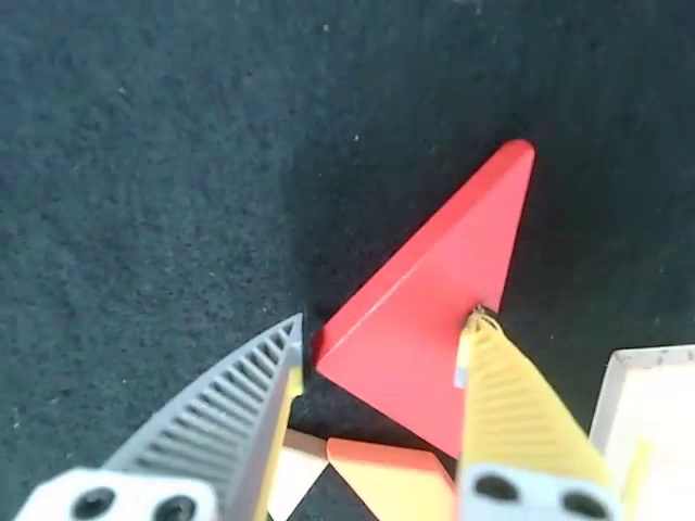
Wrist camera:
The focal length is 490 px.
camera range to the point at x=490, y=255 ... 4.2 in.
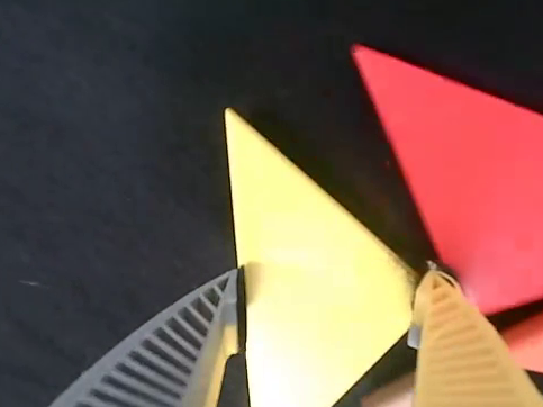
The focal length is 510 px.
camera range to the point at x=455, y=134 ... 4.3 in.
